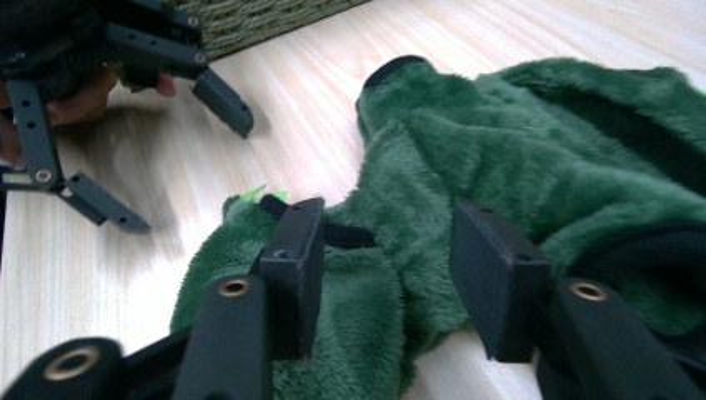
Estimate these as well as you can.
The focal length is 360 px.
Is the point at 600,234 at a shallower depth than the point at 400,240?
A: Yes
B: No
A: Yes
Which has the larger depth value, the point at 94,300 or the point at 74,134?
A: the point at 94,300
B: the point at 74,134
B: the point at 74,134
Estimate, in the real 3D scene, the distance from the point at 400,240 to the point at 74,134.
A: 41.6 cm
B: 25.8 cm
B: 25.8 cm
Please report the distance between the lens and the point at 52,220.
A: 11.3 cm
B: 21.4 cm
B: 21.4 cm
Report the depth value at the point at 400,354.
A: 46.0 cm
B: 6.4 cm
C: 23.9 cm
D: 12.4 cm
D: 12.4 cm
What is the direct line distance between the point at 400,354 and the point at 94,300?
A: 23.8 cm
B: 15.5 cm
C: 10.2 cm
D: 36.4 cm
B: 15.5 cm
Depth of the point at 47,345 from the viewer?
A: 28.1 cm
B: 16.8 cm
B: 16.8 cm
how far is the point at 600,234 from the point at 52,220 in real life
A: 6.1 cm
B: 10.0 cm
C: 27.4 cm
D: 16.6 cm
C: 27.4 cm
